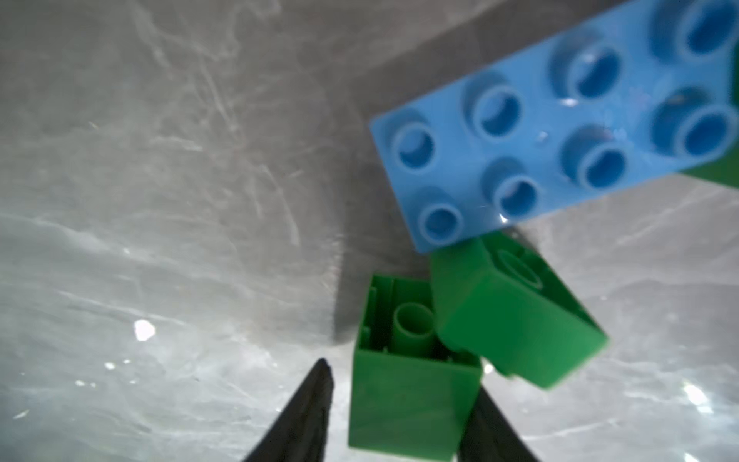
<question>Distance of the blue brick at (560,128) from camera < 10 cm? True or false?</question>
<answer>true</answer>
<question>Distance of the green brick at (412,392) from camera < 3 cm? True or false?</question>
<answer>false</answer>
<question>Distance of point (221,285) from camera < 6 cm? True or false?</question>
<answer>false</answer>
<question>Distance of point (660,446) from camera < 6 cm? True or false?</question>
<answer>false</answer>
<question>Distance of point (184,385) from camera < 7.4 cm? True or false?</question>
<answer>false</answer>
<question>Distance of point (88,422) from camera < 10 cm? True or false?</question>
<answer>false</answer>
